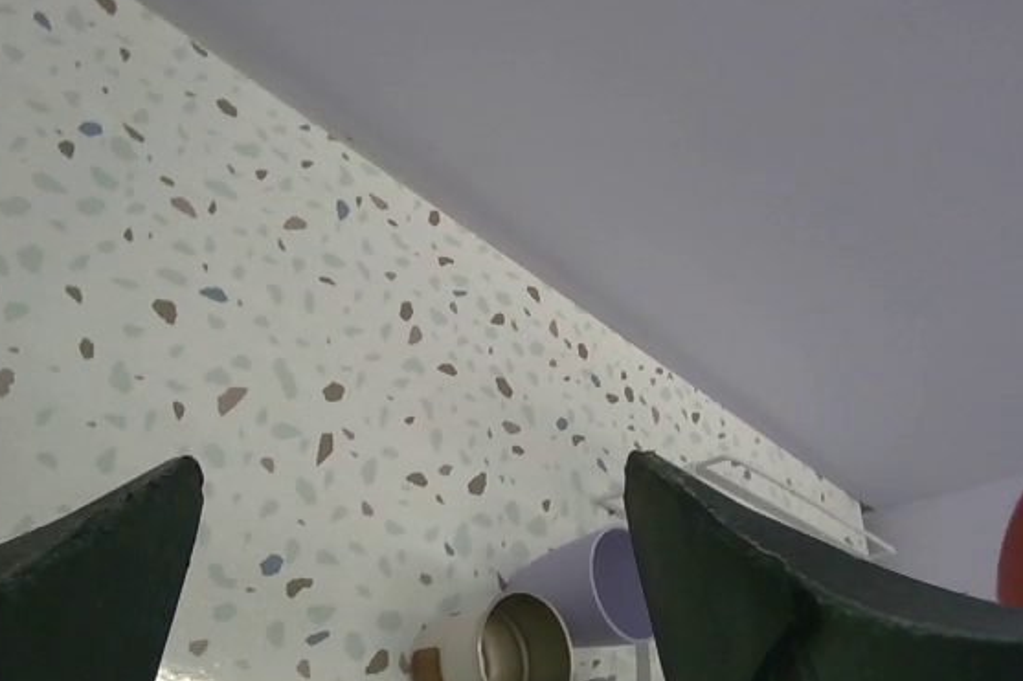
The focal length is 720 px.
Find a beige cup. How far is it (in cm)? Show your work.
Location: (502, 659)
Edges: (412, 658), (570, 658)
Size in pixels = 570 - 412 = 158 px
Actual size ≈ 10.3 cm
Depth = focal length × actual size / size in pixels = 720 × 10.3 / 158 = 46.9 cm
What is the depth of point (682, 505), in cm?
11.5
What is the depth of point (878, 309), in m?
0.720
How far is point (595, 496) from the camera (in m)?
0.653
